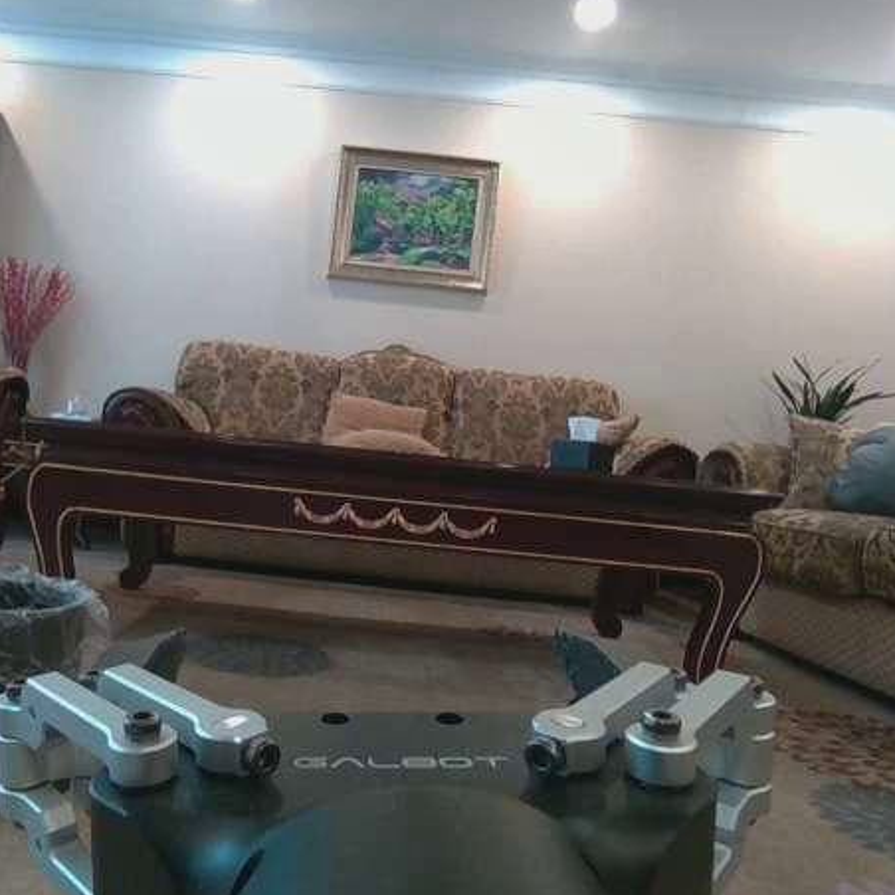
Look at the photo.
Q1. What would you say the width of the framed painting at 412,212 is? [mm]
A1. About 767 mm, judging by the image.

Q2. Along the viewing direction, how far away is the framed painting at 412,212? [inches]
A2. About 151.6 in from the camera.

